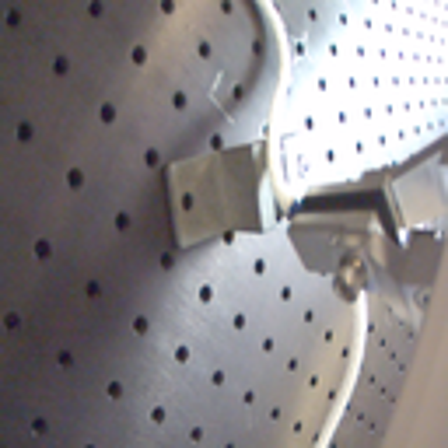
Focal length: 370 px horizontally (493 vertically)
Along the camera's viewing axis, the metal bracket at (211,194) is 173 millimeters out.
